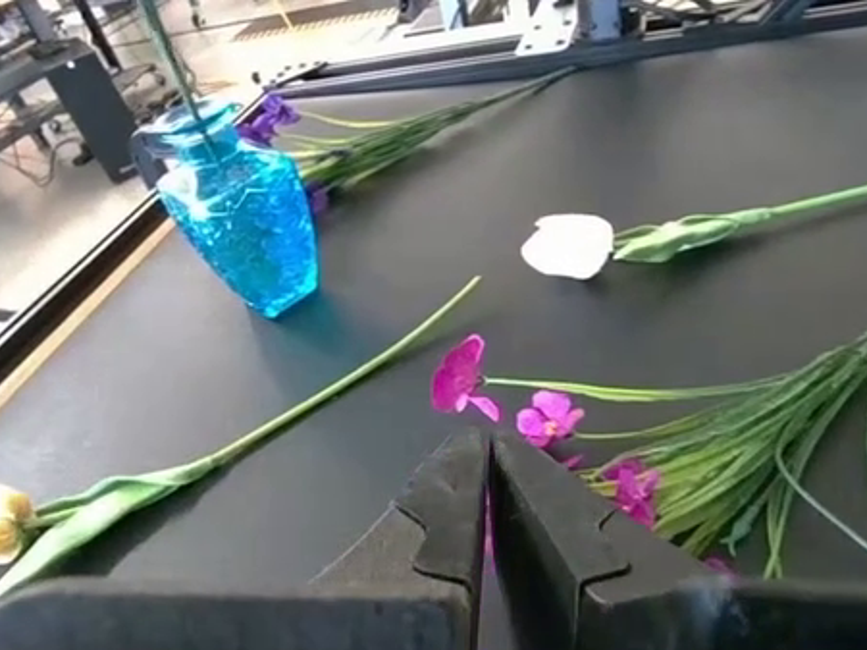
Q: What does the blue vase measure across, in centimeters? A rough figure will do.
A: 8 cm
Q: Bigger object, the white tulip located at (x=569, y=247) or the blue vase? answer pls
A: the blue vase
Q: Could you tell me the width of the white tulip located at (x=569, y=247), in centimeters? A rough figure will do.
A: 4 cm
